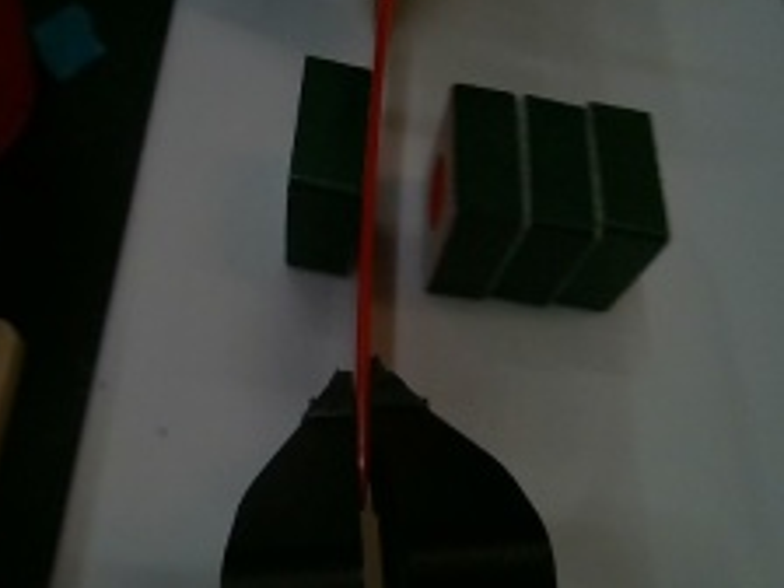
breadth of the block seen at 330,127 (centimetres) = 1.8
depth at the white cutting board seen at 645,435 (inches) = 6.0
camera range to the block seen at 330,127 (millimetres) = 136
